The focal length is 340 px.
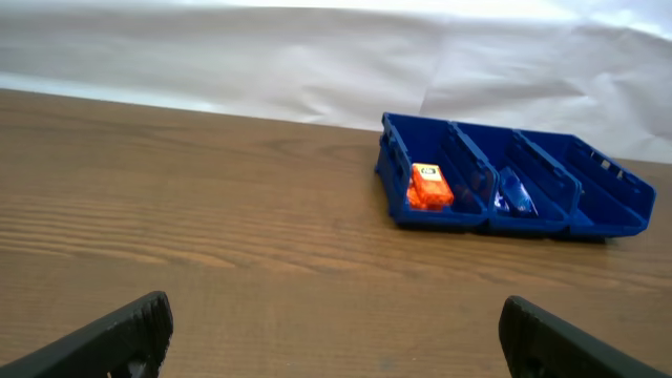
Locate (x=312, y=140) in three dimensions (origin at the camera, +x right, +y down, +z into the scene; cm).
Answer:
(-2.9, -8.3, 56.6)

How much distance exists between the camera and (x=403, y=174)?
1.308 feet

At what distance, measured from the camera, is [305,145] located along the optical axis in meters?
0.547

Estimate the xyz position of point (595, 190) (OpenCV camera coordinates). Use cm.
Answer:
(35.5, 0.1, 44.9)

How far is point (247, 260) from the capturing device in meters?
0.328

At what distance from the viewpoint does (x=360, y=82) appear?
591mm

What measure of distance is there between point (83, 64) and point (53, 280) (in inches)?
17.21

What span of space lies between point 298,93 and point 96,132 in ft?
1.035

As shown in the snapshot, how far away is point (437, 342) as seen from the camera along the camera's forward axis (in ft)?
0.936

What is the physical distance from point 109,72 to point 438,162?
557 mm

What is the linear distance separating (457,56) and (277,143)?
33.5 cm

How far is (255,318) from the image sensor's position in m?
0.279

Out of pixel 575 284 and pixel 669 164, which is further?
pixel 669 164

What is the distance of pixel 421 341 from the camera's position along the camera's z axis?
0.283 meters

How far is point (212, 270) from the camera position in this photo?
1.026 feet

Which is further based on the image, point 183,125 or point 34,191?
point 183,125

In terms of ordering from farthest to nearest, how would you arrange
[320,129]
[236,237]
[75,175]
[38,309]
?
[320,129]
[75,175]
[236,237]
[38,309]

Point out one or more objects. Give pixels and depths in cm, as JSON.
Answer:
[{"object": "tray", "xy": [588, 210], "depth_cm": 45.6}]
